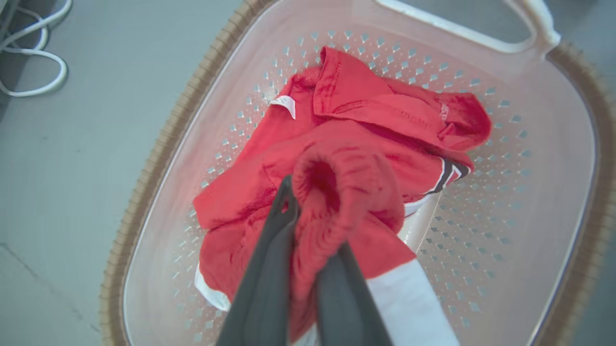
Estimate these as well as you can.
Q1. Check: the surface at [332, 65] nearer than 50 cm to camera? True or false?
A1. true

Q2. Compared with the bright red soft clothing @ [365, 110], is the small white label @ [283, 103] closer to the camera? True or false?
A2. false

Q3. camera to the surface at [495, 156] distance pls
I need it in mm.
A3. 178 mm

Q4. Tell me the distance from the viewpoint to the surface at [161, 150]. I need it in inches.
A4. 5.9 in

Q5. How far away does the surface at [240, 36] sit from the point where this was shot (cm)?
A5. 15.7 cm

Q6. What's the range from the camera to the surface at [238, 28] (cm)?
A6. 15.3 cm

